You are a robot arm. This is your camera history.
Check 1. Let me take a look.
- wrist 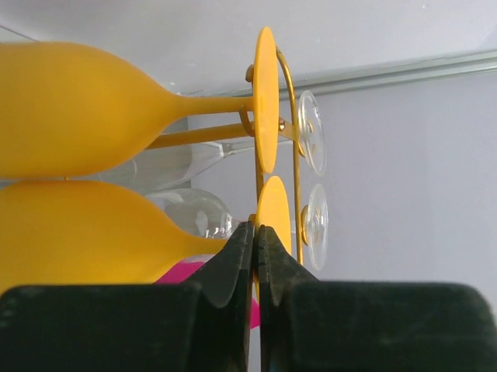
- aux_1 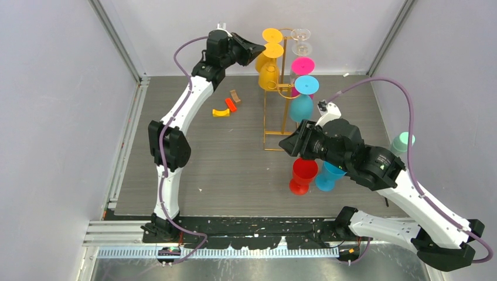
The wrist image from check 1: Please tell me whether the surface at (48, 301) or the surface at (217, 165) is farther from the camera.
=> surface at (217, 165)
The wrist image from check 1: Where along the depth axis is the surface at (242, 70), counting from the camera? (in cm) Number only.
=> 60.4
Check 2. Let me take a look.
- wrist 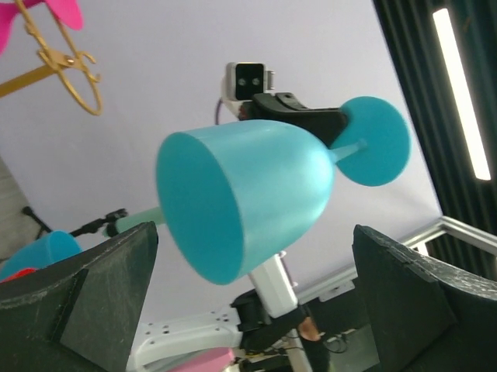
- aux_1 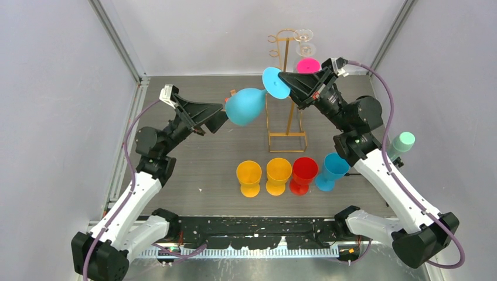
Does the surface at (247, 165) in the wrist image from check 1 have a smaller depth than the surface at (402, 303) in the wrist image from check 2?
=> Nope.
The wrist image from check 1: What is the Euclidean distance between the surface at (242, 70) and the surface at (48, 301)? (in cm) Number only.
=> 61.1
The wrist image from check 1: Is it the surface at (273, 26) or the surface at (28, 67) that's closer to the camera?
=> surface at (28, 67)
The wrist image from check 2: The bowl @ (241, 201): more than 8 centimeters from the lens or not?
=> Yep.
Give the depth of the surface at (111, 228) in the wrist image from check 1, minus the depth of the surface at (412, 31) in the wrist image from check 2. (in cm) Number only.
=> -218.0
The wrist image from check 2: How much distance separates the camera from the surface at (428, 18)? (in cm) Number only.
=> 214.8
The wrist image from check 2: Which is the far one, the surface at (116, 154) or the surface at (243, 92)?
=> surface at (116, 154)
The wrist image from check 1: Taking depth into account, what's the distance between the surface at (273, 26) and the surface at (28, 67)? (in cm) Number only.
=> 35.0
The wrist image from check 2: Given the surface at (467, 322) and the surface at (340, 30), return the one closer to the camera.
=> surface at (467, 322)
